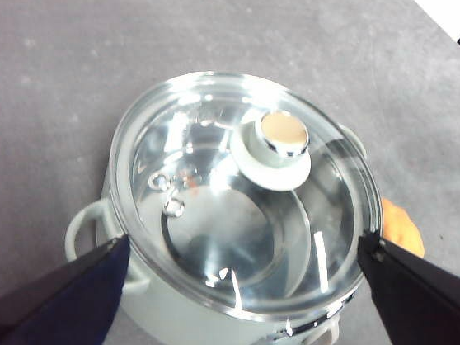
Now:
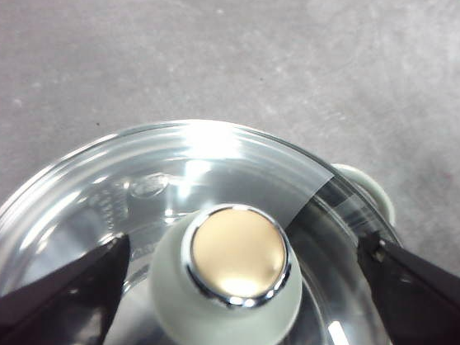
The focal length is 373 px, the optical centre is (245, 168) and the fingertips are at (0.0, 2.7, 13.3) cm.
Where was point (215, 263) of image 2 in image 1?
[273, 137]
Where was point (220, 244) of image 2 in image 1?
[275, 129]
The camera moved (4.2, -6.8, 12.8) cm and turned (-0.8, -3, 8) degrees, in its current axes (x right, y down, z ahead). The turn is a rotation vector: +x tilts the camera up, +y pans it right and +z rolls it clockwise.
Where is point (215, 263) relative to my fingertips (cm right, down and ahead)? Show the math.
Same point in image 1: (273, 137)
Lens distortion: small
Without the rotation = (273, 137) rotated by (0.8, 3, -8) degrees = (288, 127)
Shift in y = 127 - 263 = -136 px
Pixels from centre = 127 - 168 = -41 px
Depth = (focal length * move down - pixels from centre * move ahead) / shift = (373 * (-6.8) - (-41) * 12.8) / (-136) = (-2536.4 - (-524.8)) / (-136) = -2011.6 / (-136) = 14.8 cm
Right of the camera = (x - centre x) * depth / focal length = (215 - 245) * 14.8 / 373 = -1.2 cm
Down from the camera = (y - centre y) * depth / focal length = (263 - 168) * 14.8 / 373 = 3.8 cm
From the fingertips = (right, down, depth) - fingertips = (-1.2, 3.8, 14.8) - (0.0, 2.7, 13.3) = (-1.2, 1.1, 1.5) cm
Between the fingers? maybe
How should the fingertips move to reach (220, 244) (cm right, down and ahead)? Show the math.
Same point in image 1: (275, 129)
Lens distortion: small
Without the rotation = (275, 129) rotated by (0.8, 3, -8) degrees = (289, 118)
Shift in y = 118 - 244 = -126 px
Pixels from centre = 118 - 168 = -50 px
Depth = (focal length * move down - pixels from centre * move ahead) / shift = (373 * (-6.8) - (-50) * 12.8) / (-126) = (-2536.4 - (-640)) / (-126) = -1896.4 / (-126) = 15.1 cm
Right of the camera = (x - centre x) * depth / focal length = (220 - 245) * 15.1 / 373 = -1.0 cm
Down from the camera = (y - centre y) * depth / focal length = (244 - 168) * 15.1 / 373 = 3.1 cm
From the fingertips = (right, down, depth) - fingertips = (-1.0, 3.1, 15.1) - (0.0, 2.7, 13.3) = (-1.0, 0.4, 1.8) cm
Between the fingers? no
